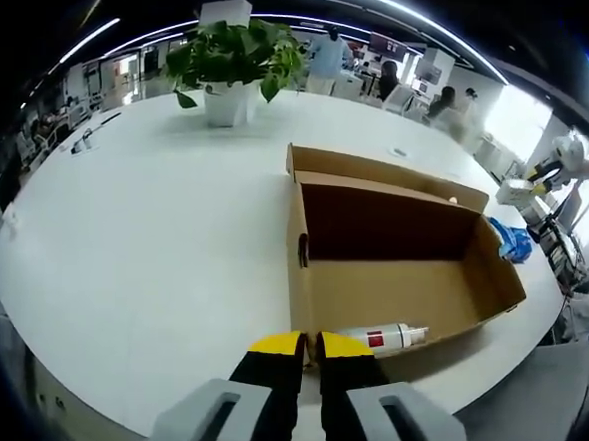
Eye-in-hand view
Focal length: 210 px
depth from camera for the spot at <390, 87> Answer: about 1.98 m
how far is the spot at <200, 99> from the spot at <366, 80> in real life Answer: about 2.81 m
I need to know which of the spot at <474, 143> and the spot at <239, 84> is farther from the camera. Answer: the spot at <474, 143>
Guess how far the spot at <450, 103> is from the lens. Answer: about 2.01 m
Where along the depth axis is the spot at <366, 80>, counting from the camera? Answer: about 2.51 m
